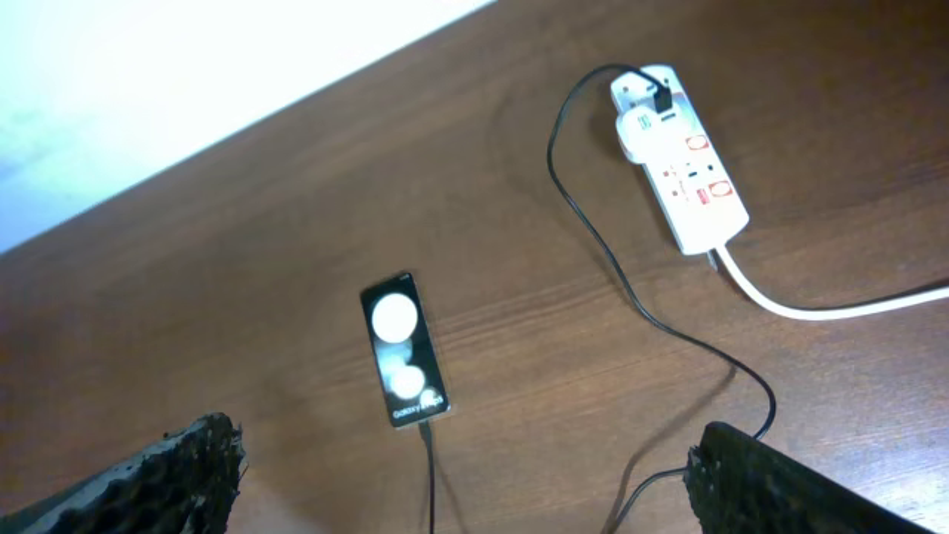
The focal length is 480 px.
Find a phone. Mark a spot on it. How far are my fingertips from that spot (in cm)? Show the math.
Where the fingertips would meet: at (468, 442), depth ≈ 9.5 cm
Phone: at (401, 338), depth ≈ 54.6 cm
Ahead = object depth - fingertip depth = 54.6 - 9.5 = 45.1 cm
Right of the fingertips ≈ -7.8 cm
Down from the fingertips ≈ 4.8 cm
Total distance = √(ahead² + right² + down²) = √(45.1² + (-7.8)² + 4.8²) = 46.0 cm
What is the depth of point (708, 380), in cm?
44.5
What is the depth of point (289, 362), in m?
0.59
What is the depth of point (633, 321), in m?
0.48
